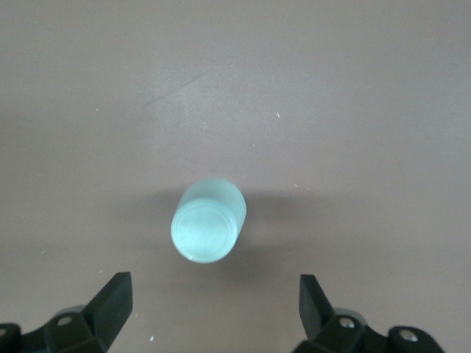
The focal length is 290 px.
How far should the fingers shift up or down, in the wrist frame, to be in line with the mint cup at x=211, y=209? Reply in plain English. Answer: You need 25 millimeters up.
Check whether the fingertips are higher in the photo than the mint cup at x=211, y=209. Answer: No.
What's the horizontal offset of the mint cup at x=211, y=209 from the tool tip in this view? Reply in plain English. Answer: 10 millimeters to the left or so.
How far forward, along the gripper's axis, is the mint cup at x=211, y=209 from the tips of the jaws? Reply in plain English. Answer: That'd be 76 millimeters.
